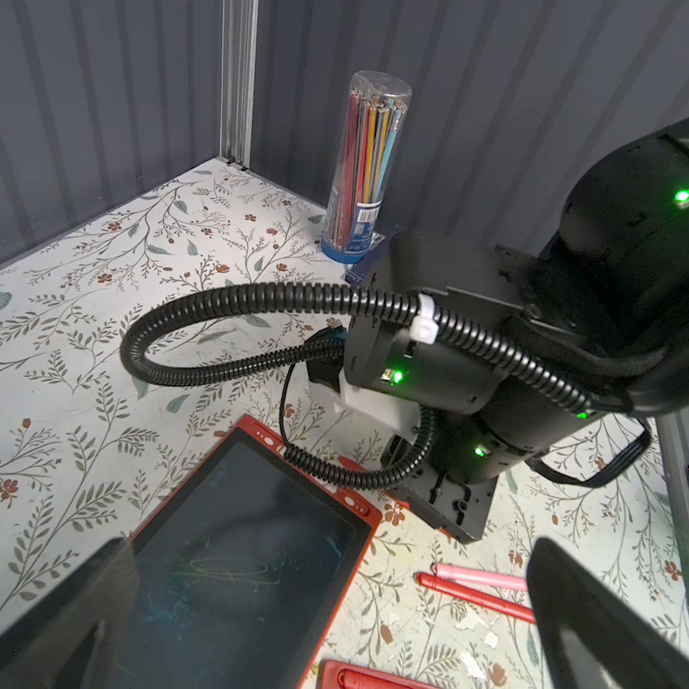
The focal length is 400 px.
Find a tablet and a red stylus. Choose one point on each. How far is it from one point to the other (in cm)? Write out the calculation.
Tablet: at (250, 548), depth ≈ 29.2 cm
Red stylus: at (430, 580), depth ≈ 30.2 cm
Difference in the image plane ≈ 13.6 cm
Depth difference = 30.2 - 29.2 = 1.0 cm
Total distance = √(difference in the image plane² + depth difference²) = √(13.6² + 1.0²) = 13.6 cm
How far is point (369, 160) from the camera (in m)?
0.456
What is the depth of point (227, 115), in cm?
67.8
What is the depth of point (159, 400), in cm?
35.7
